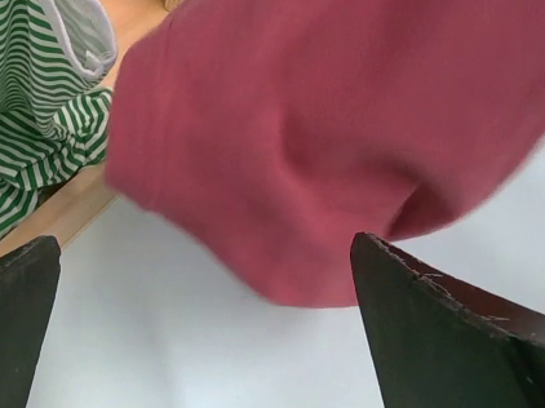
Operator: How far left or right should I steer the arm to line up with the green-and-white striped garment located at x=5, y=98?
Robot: Left: 13.2 centimeters.
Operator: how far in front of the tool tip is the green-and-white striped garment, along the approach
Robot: Approximately 17.5 centimeters.
